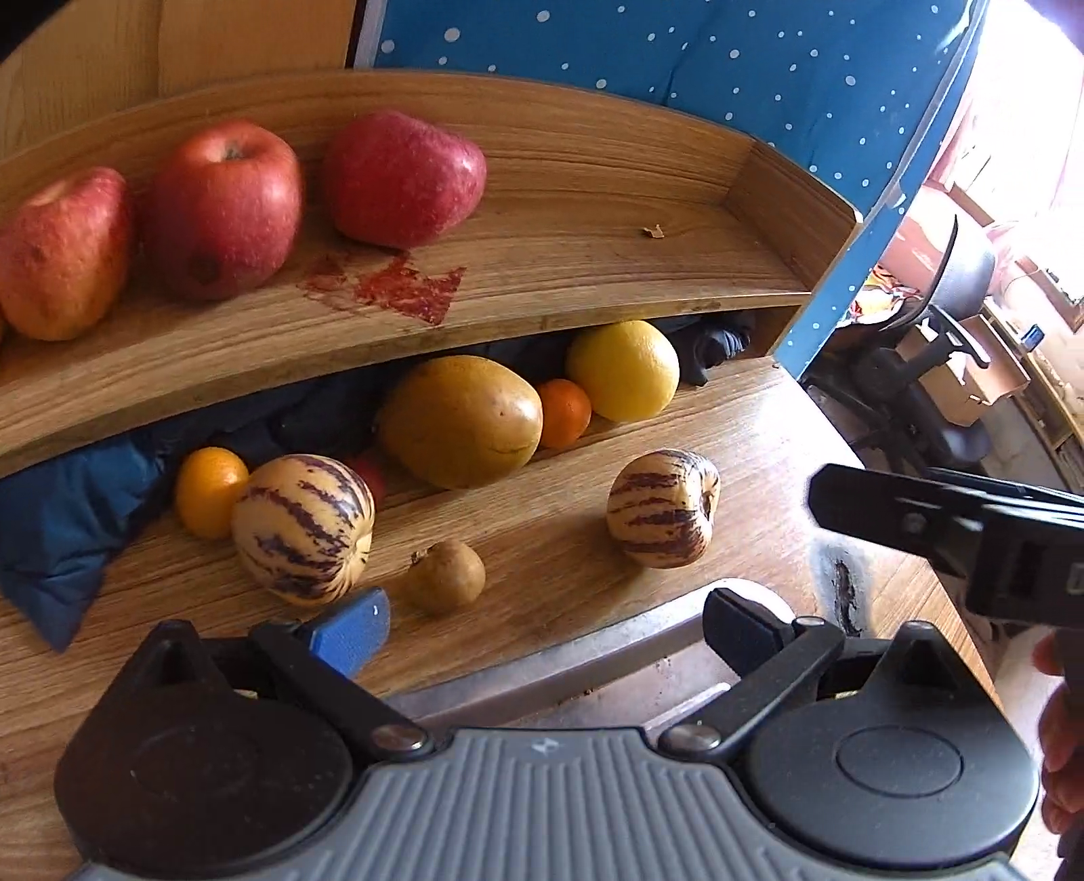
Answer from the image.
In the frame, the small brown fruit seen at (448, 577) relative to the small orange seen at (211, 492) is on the right.
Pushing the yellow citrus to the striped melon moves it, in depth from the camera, closer
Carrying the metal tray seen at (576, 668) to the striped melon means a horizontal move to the left in the frame.
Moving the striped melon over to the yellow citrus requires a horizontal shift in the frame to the right.
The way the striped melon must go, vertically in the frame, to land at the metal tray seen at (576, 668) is down.
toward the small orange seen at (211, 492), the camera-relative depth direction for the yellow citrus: closer
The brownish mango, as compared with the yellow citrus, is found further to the left in the image.
